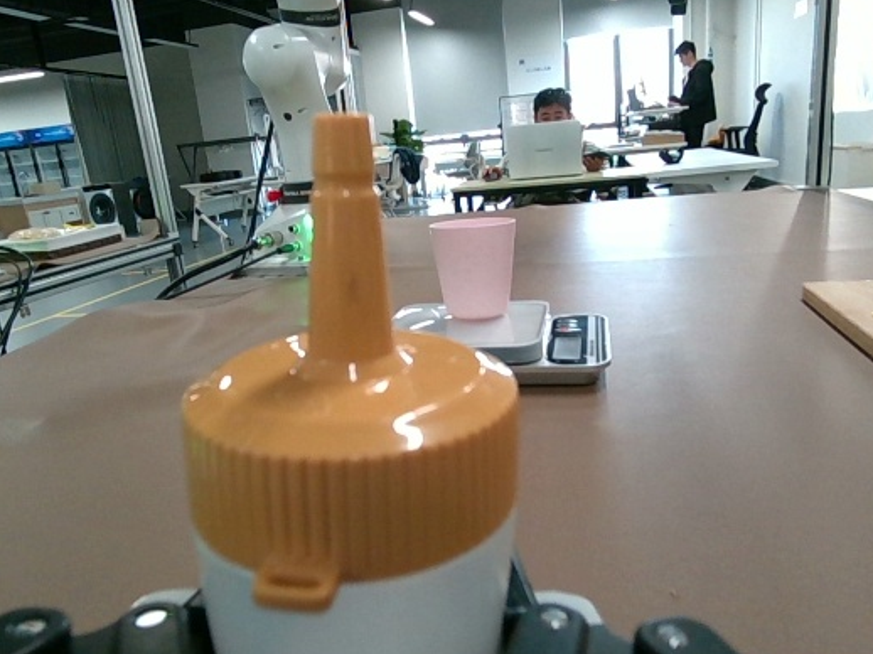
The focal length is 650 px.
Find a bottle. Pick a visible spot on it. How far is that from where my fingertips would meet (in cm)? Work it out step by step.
Where the fingertips would meet: at (387, 558), depth ≈ 16.4 cm
Bottle: at (353, 444), depth ≈ 8.1 cm
Ahead = object depth − fingertip depth = 8.1 − 16.4 = -8.3 cm
Right of the fingertips ≈ 0.1 cm
Down from the fingertips ≈ -4.4 cm
Distance = √(ahead² + right² + down²) = √((-8.3)² + 0.1² + (-4.4)²) = 9.4 cm
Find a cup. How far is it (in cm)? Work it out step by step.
Position in the image: (472, 250)
Edge pixels: (472, 219), (472, 319)
Size in the image = 319 − 219 = 100 px
True size ≈ 8.7 cm
Distance = focal length × true size ÷ size in the image = 650 × 8.7 ÷ 100 = 56.5 cm
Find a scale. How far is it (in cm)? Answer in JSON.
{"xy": [551, 351], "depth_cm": 53.1}
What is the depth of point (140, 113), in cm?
184.6
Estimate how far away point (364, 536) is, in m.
0.08
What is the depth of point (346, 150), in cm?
8.9
